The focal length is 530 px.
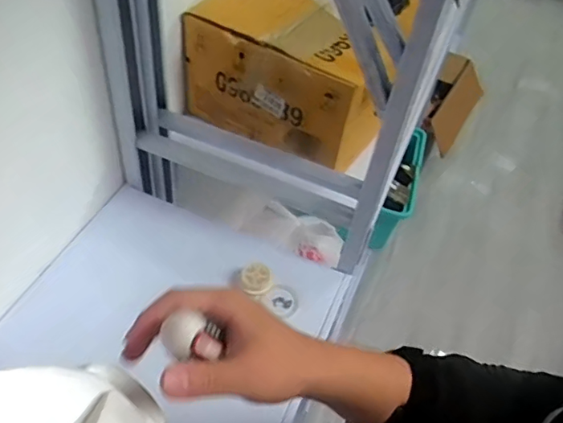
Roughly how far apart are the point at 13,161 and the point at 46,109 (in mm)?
90

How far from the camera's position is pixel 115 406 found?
12.60 inches

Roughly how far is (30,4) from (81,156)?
0.22 metres

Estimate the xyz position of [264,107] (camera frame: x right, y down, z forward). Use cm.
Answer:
(-3.0, -18.2, 92.0)

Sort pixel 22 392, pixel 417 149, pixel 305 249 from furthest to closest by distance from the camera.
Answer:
pixel 417 149, pixel 305 249, pixel 22 392

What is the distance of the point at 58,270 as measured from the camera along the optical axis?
2.563 feet

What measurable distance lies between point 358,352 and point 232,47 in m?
0.61

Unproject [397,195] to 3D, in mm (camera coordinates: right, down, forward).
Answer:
(401, -54, 1828)

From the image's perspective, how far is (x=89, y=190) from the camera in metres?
0.79

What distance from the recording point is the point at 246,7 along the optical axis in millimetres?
984

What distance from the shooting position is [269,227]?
5.405ft

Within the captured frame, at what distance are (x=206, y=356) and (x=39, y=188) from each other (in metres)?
0.52

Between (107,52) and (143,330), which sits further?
(107,52)

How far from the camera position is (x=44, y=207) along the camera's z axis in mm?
771

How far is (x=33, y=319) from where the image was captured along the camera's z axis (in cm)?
76.1

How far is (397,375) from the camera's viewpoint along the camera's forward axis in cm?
42.0

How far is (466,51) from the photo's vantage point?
2.54 meters

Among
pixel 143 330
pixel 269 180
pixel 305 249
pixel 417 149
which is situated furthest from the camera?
pixel 417 149

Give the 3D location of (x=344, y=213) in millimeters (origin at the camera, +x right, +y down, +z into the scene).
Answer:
(92, 3, 777)

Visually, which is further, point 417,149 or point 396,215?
point 417,149

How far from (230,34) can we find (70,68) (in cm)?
27.1

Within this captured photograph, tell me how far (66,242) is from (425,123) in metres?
1.84

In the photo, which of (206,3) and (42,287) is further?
(206,3)
